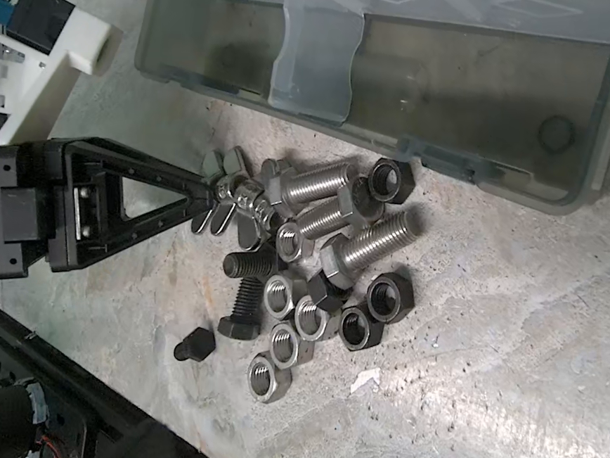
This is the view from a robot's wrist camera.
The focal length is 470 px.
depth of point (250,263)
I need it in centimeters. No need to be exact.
29 cm
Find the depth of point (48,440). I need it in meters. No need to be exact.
0.47 m
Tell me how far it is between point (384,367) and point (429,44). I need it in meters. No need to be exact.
0.16 m
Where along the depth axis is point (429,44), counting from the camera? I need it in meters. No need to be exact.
0.23 m
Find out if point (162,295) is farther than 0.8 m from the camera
No
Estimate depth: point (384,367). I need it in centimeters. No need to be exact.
25 cm
